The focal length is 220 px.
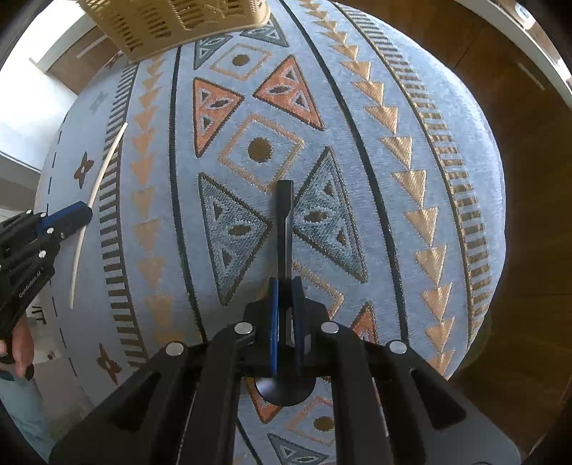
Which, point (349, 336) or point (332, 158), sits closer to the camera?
point (349, 336)

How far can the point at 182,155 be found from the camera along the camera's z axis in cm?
12.2

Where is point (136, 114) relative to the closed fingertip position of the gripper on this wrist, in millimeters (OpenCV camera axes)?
(-127, -136, 4)

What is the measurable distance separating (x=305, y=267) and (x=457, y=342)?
11.4cm

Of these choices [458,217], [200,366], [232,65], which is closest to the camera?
[200,366]

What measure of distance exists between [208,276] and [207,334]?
3.3cm

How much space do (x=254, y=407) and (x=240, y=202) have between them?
0.123m

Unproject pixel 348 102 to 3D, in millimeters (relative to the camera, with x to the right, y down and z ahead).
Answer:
(39, -82, 118)

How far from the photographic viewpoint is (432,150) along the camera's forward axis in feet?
0.362

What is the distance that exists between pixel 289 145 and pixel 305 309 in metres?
0.087

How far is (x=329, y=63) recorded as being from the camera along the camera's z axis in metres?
0.122

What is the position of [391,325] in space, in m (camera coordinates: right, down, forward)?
(0.057, 0.050, 0.101)

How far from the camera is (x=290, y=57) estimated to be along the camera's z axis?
0.408 feet

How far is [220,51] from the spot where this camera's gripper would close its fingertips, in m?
0.197

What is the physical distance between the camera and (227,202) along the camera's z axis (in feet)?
0.382

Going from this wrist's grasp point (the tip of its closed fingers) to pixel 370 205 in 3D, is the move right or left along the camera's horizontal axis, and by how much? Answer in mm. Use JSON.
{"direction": "right", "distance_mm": 43}

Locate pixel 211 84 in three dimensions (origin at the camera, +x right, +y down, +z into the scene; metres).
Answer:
(-0.055, -0.109, 0.128)

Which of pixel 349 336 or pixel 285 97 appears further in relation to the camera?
pixel 285 97

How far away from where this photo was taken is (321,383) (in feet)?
0.334

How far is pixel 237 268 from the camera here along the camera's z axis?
0.367 feet

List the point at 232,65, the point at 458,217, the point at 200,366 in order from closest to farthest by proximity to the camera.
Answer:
the point at 200,366 → the point at 458,217 → the point at 232,65

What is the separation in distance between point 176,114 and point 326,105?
10.5cm

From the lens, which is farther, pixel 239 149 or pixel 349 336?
pixel 239 149

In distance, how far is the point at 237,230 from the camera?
114 mm

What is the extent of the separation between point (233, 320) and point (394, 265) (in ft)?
0.296

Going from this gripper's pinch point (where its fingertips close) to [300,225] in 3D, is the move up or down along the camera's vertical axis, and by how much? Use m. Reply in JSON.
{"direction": "up", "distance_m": 0.040}

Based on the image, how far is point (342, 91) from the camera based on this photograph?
11.9 cm
